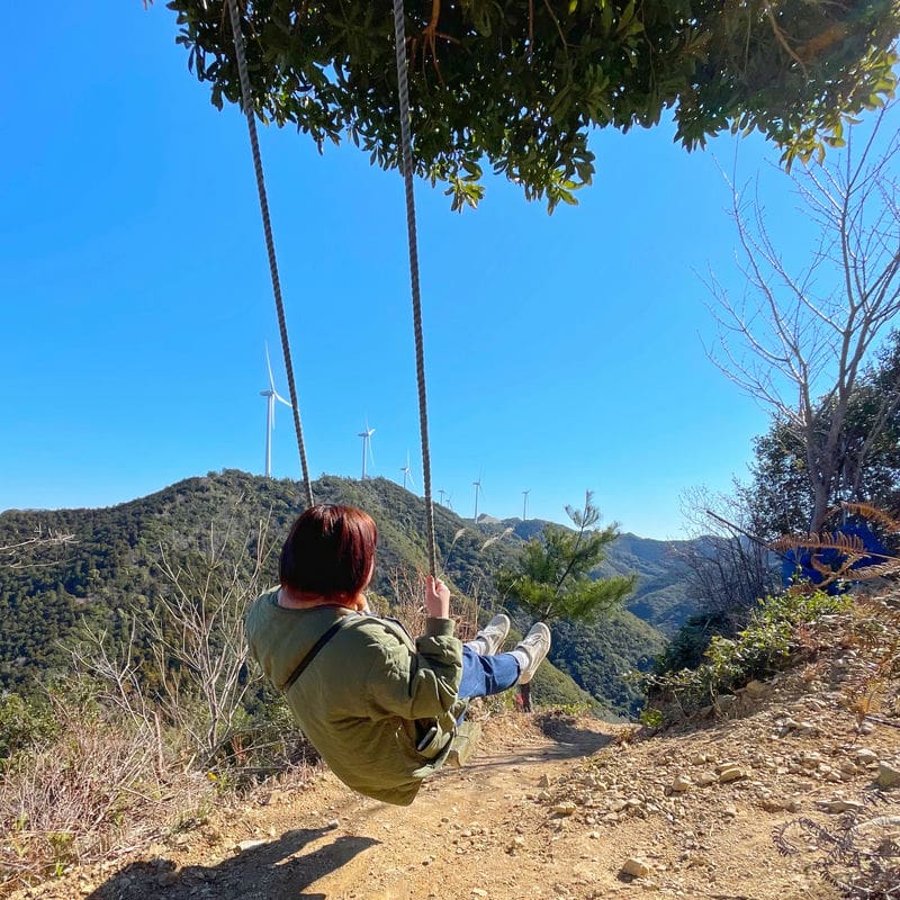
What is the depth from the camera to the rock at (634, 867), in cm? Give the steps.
Edges: (620, 869), (649, 869)
Real size across the line of sight ≈ 10.8 cm
Apparent size = 649 − 620 = 29 px
Focal length ≈ 540 px
Depth = focal length × real size ÷ apparent size = 540 × 10.8 ÷ 29 = 201.1 cm
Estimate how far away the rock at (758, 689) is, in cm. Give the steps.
Edges: (743, 690), (771, 690)
Real size across the line of sight ≈ 18.9 cm
Apparent size = 771 − 743 = 28 px
Depth = focal length × real size ÷ apparent size = 540 × 18.9 ÷ 28 = 364.5 cm
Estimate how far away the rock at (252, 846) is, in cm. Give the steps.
Edges: (237, 849), (267, 841)
Real size across the line of sight ≈ 15.9 cm
Apparent size = √((267 − 237)² + (849 − 841)²) = 31 px
Depth = focal length × real size ÷ apparent size = 540 × 15.9 ÷ 31 = 277.0 cm
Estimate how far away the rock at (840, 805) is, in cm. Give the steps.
Edges: (819, 807), (863, 803)
Real size across the line of sight ≈ 16.3 cm
Apparent size = √((863 − 819)² + (807 − 803)²) = 44 px
Depth = focal length × real size ÷ apparent size = 540 × 16.3 ÷ 44 = 200.0 cm
